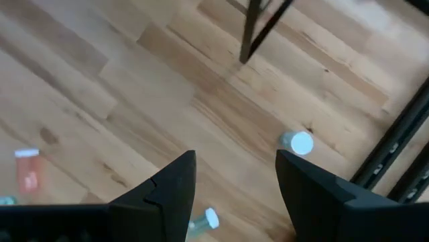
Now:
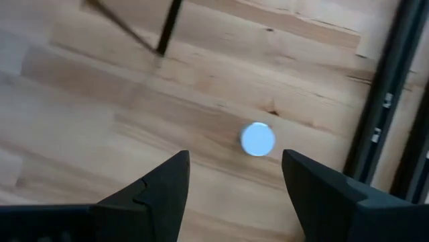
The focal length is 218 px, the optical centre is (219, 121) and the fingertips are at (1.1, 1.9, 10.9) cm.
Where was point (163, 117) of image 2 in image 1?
[229, 106]
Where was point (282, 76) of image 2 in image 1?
[325, 107]
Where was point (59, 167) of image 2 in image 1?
[141, 117]
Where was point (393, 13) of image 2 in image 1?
[417, 90]
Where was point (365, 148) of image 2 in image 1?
[367, 175]
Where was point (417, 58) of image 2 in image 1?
[424, 126]
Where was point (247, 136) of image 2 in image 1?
[297, 139]
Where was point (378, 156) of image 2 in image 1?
[375, 183]
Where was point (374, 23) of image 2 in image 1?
[401, 92]
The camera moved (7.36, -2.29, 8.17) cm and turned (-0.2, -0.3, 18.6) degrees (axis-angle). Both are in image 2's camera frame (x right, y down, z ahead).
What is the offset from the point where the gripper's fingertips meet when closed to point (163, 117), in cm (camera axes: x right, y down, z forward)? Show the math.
Same point in image 1: (229, 106)
Lens distortion: small
With the camera's turn undone = (229, 106) rotated by (0.2, 0.3, -18.6) degrees = (225, 103)
Parallax in x = 225 - 163 = 62 px
Pixels from centre = 225 - 219 = 6 px
Depth = (focal length * move right - pixels from centre * move ahead) / parallax = (218 * 7.36 - 6 * 8.17) / 62 = (1604.48 - 49.02) / 62 = 1555.46 / 62 = 25.1 cm
Right of the camera = (x - centre x) * depth / focal length = (163 - 219) * 25.1 / 218 = -6.4 cm
Down from the camera = (y - centre y) * depth / focal length = (117 - 121) * 25.1 / 218 = -0.5 cm
Offset = (right, down, depth) - fingertips = (-6.4, -0.5, 25.1) - (1.1, 1.9, 10.9) = (-7.5, -2.4, 14.2) cm
Would closing now pinch that exact spot? no
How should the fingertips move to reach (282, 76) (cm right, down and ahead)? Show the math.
Same point in image 1: (325, 107)
Lens distortion: small
With the camera's turn undone = (325, 107) rotated by (0.2, 0.3, -18.6) degrees = (316, 73)
Parallax in x = 316 - 282 = 34 px
Pixels from centre = 316 - 219 = 97 px
Depth = (focal length * move right - pixels from centre * move ahead) / parallax = (218 * 7.36 - 97 * 8.17) / 34 = (1604.48 - 792.49) / 34 = 811.99 / 34 = 23.9 cm
Right of the camera = (x - centre x) * depth / focal length = (282 - 219) * 23.9 / 218 = 6.9 cm
Down from the camera = (y - centre y) * depth / focal length = (76 - 121) * 23.9 / 218 = -4.9 cm
Offset = (right, down, depth) - fingertips = (6.9, -4.9, 23.9) - (1.1, 1.9, 10.9) = (5.8, -6.8, 13.0) cm
Would closing now pinch that exact spot? no
